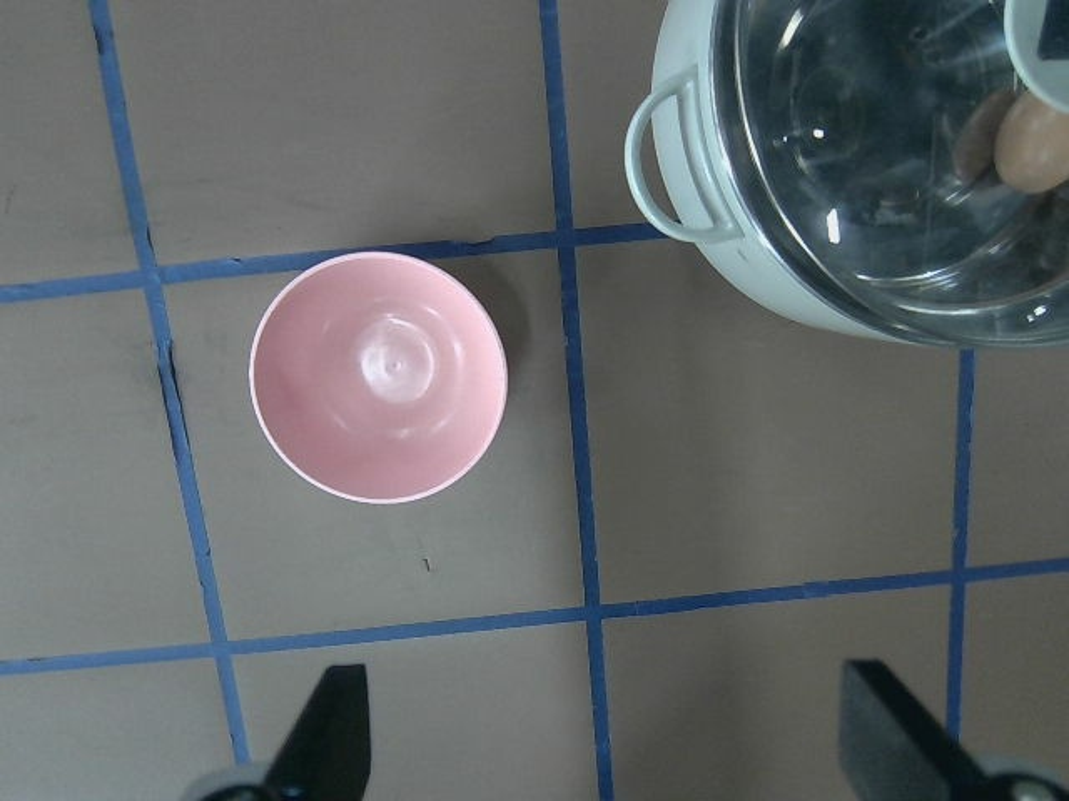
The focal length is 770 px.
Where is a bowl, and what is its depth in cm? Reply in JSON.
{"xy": [379, 376], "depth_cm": 45.1}
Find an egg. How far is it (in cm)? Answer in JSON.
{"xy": [1033, 132], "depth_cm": 37.5}
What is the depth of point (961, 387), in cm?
47.4
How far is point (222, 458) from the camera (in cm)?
46.8
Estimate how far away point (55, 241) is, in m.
0.44
